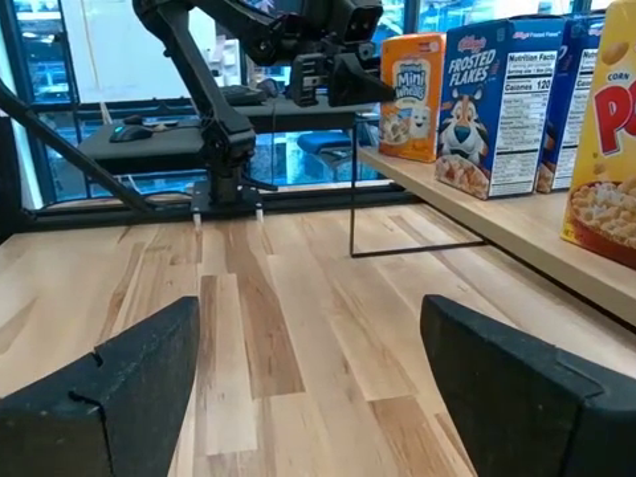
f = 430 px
### Give the along-axis distance from the fingertip plane to the carton at x=582, y=31. Give it in cm. Just the number.
22.1

### Hey, is the yellow cereal box at x=627, y=220 within 30cm of your fingertips right now? Yes or no?
Yes.

### In the wrist camera image, what side-to-side and up-down translation aligns the tool tip with the carton at x=582, y=31, in cm? Just the number. Positive means right and down.
19.6, -8.6

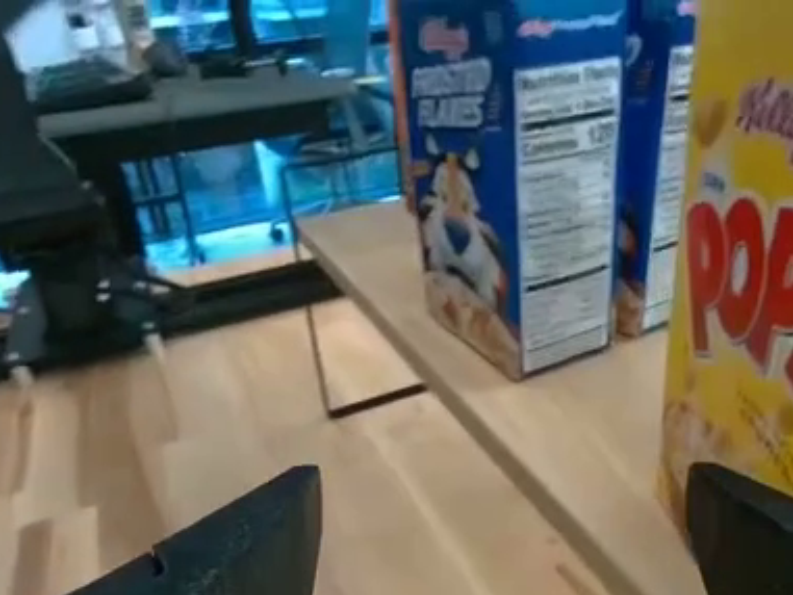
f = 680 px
### Give the along-axis distance from the fingertip plane to the box at x=510, y=61. Give it in cm. Just the number.
10.7

### Hey, is the carton at x=658, y=44 within 8cm of your fingertips right now? Yes or no?
No.

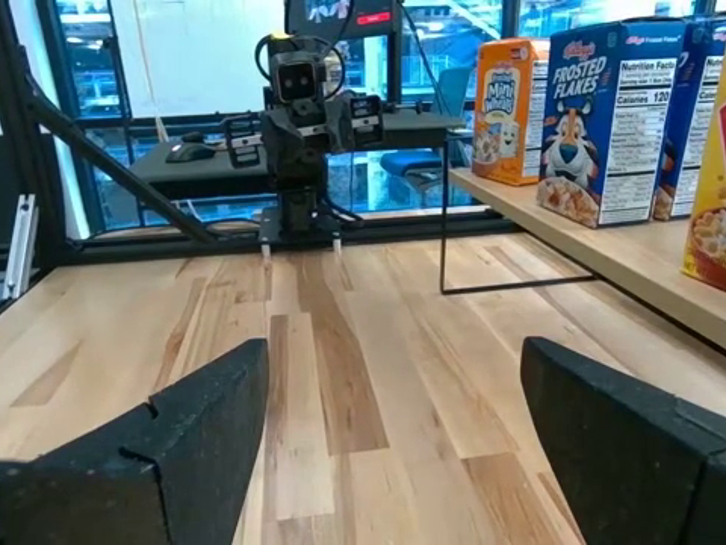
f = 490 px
### Give the along-axis distance from the fingertip plane to the carton at x=705, y=32. Give it in cm. Just the number.
22.1

### Hey, is the orange box at x=511, y=97 within 30cm of your fingertips right now? Yes or no?
No.

